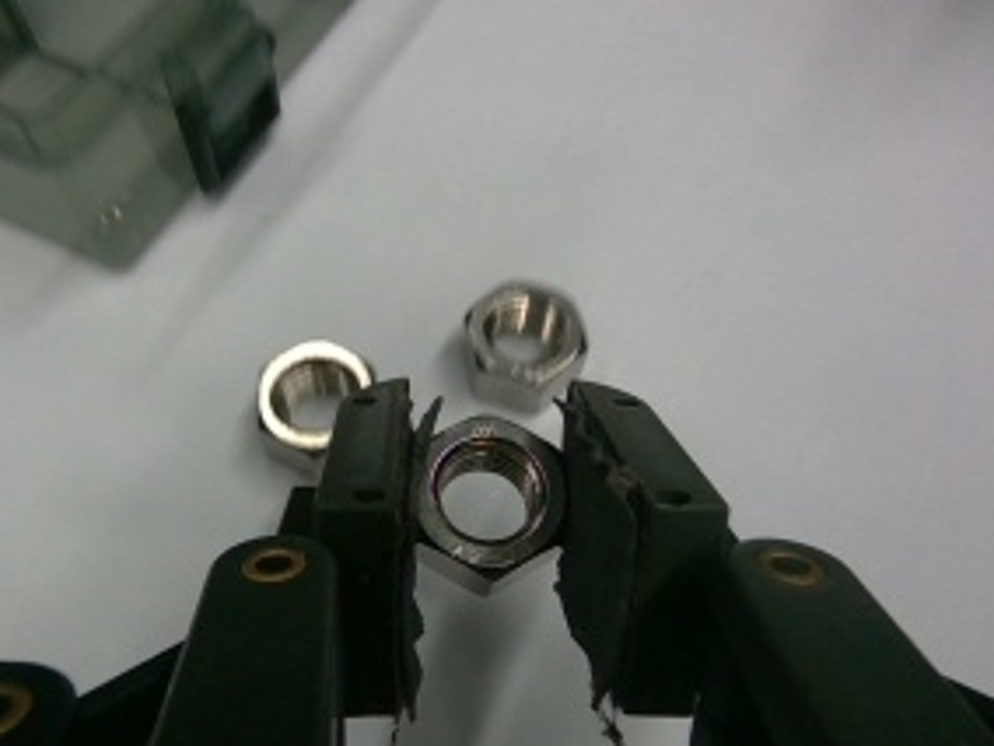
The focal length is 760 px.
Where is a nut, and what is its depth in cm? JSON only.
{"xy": [523, 316], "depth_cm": 14.1}
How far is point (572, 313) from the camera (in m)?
0.135
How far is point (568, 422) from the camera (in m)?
0.098
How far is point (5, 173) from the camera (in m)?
0.140
